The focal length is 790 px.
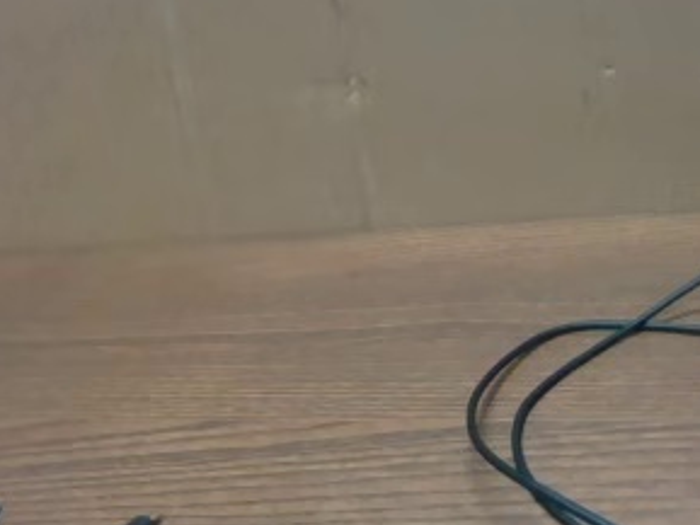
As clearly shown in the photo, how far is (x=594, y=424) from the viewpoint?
389 mm

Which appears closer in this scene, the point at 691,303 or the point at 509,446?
the point at 509,446

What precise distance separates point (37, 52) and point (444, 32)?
34.2 cm

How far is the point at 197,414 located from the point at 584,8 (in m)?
0.381

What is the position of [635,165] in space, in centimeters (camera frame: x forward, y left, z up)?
(58.8, -21.7, 7.3)

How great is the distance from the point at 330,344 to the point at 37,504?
7.51 inches

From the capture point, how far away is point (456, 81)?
0.594 meters

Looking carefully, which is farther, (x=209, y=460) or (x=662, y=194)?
(x=662, y=194)

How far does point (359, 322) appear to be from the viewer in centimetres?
52.4

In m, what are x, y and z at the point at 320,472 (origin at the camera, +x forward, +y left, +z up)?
(0.392, 0.014, -0.105)

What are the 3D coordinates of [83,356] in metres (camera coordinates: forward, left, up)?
(0.547, 0.183, -0.065)

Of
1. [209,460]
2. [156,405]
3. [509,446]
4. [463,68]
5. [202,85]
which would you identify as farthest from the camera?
[202,85]

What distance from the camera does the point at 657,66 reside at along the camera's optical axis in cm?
55.5

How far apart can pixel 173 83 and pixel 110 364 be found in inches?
9.69

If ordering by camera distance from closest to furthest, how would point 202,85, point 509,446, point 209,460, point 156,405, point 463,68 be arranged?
point 509,446 < point 209,460 < point 156,405 < point 463,68 < point 202,85

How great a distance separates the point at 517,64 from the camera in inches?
22.74

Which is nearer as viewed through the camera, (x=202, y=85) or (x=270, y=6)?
(x=270, y=6)

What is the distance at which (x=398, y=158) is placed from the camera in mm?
630

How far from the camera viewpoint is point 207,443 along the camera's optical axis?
17.00 inches

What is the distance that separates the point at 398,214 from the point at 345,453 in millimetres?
287

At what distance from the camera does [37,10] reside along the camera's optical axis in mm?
650

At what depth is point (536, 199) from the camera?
617mm

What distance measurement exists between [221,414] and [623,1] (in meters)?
0.389
